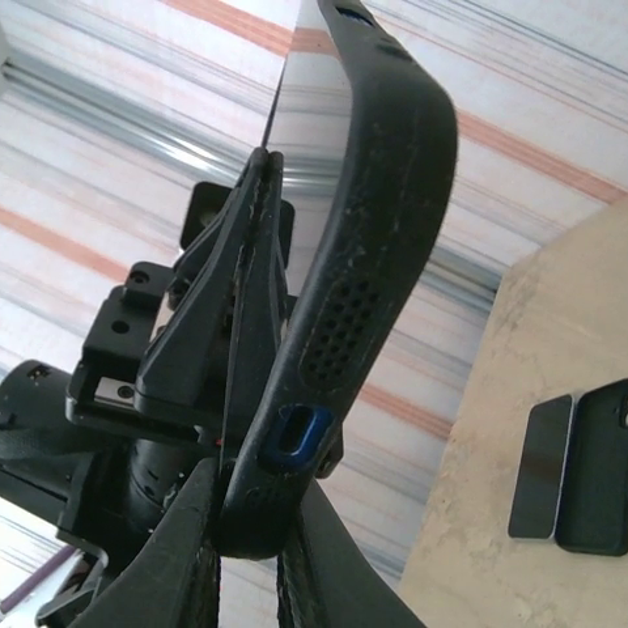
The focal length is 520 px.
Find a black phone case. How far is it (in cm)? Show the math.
Location: (597, 510)
Edge pixels: (592, 554), (609, 384)
Size in the image = sqrt((609 - 592)^2 + (554 - 384)^2) = 171 px
True size: about 15.1 cm
Distance = focal length * true size / size in the image = 520 * 15.1 / 171 = 45.9 cm
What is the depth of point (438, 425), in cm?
82.9
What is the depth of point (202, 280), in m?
0.155
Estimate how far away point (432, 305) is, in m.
0.883
